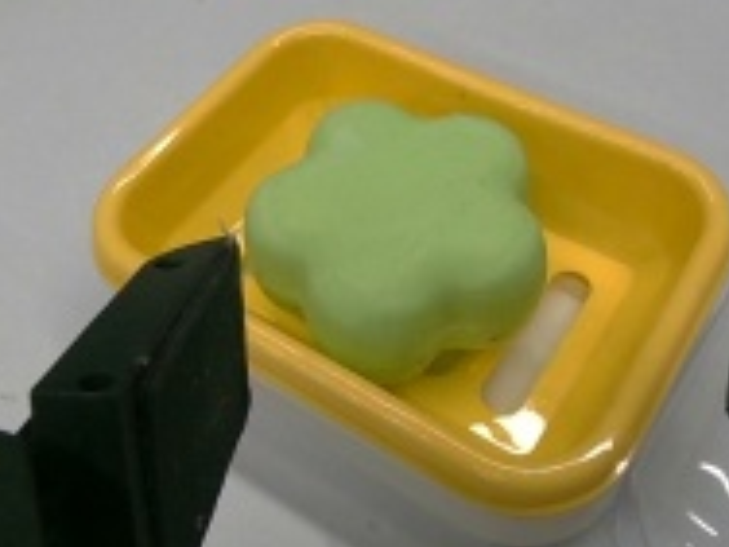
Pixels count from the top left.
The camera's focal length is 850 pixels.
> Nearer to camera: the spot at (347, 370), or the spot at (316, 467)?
the spot at (347, 370)
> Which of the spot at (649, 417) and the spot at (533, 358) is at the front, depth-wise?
the spot at (649, 417)
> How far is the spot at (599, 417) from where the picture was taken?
about 6.3 inches
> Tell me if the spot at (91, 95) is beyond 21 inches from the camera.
no
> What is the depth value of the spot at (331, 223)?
about 6.8 inches
